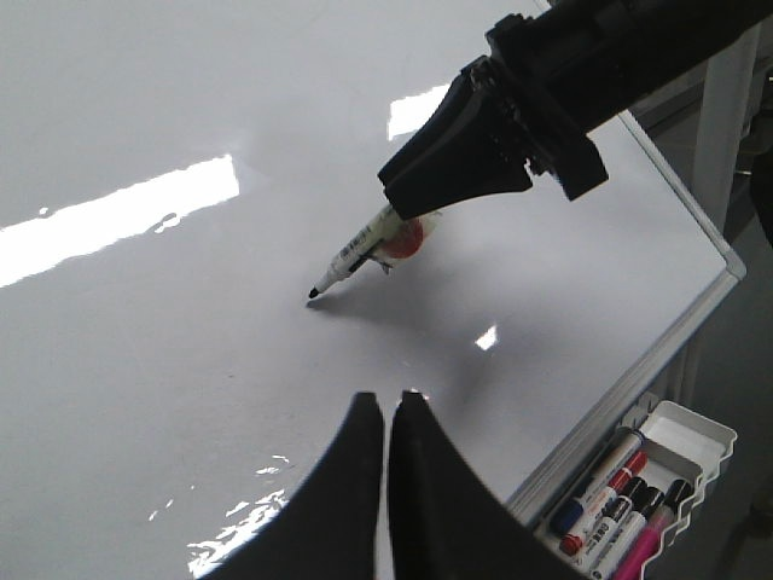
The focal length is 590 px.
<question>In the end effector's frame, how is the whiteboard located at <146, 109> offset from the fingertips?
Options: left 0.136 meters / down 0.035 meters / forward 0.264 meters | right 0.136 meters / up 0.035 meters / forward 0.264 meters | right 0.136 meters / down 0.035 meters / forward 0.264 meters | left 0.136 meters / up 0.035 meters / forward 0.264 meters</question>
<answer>left 0.136 meters / up 0.035 meters / forward 0.264 meters</answer>
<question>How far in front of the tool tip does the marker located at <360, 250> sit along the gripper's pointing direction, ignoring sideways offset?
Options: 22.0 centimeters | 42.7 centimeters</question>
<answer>22.0 centimeters</answer>
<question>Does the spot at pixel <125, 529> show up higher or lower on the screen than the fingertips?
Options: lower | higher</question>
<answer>lower</answer>
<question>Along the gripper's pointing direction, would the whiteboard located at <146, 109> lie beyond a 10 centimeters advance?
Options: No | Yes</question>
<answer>Yes</answer>
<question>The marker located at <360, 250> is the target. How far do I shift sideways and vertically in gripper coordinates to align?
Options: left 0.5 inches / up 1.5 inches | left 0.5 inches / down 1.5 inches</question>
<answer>left 0.5 inches / down 1.5 inches</answer>
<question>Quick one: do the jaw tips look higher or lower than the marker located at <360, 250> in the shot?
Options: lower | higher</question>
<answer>lower</answer>
